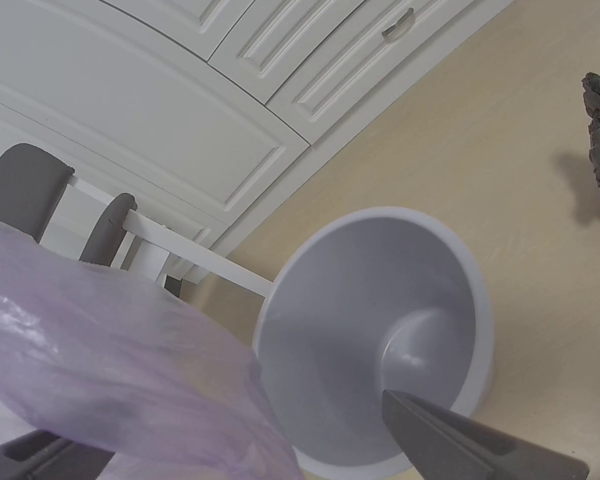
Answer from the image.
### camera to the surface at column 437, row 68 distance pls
around 0.638 m

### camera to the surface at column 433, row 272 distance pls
around 0.263 m

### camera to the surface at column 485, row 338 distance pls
around 0.131 m

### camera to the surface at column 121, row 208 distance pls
around 0.260 m

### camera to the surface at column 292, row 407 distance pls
around 0.243 m

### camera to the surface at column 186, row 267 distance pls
around 1.022 m

